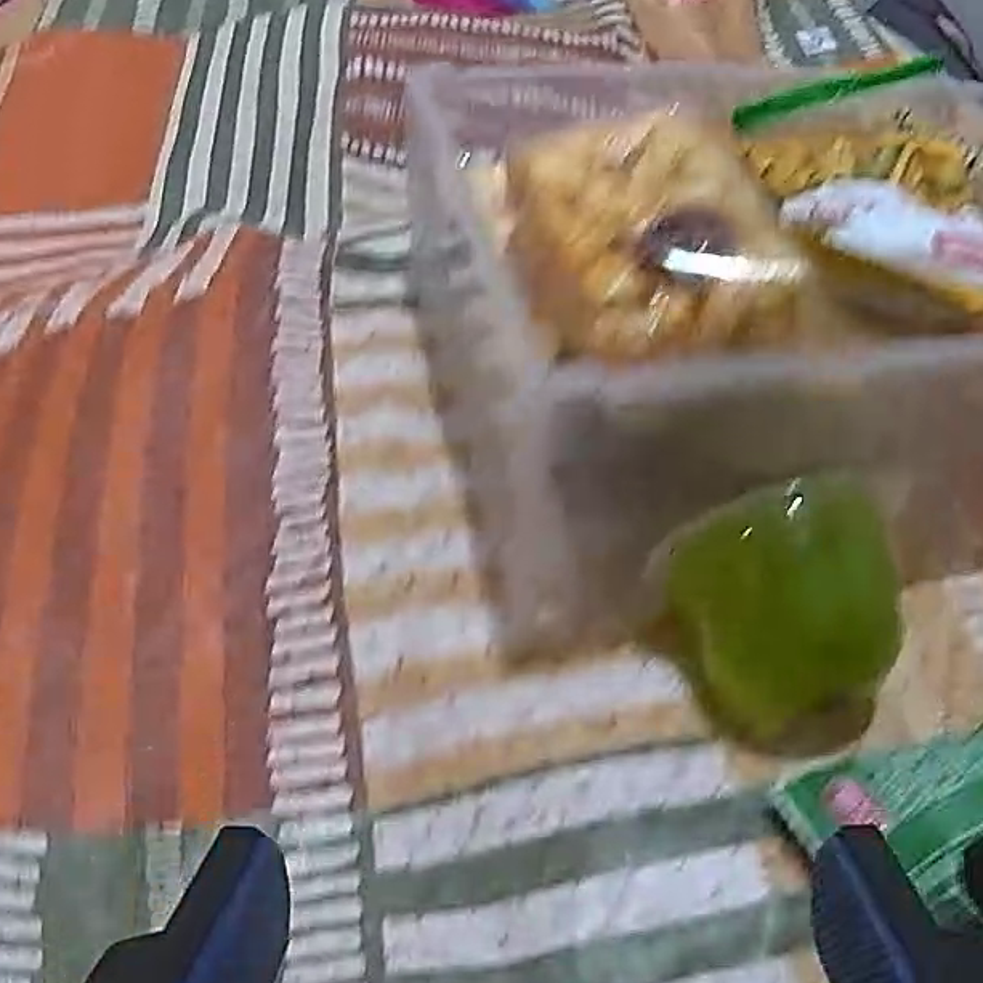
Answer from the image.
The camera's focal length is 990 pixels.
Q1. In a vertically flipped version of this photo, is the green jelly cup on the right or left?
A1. Right.

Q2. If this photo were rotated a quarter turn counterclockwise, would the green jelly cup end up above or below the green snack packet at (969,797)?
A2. Below.

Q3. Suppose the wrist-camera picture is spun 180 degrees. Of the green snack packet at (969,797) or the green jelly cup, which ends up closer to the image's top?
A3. The green snack packet.

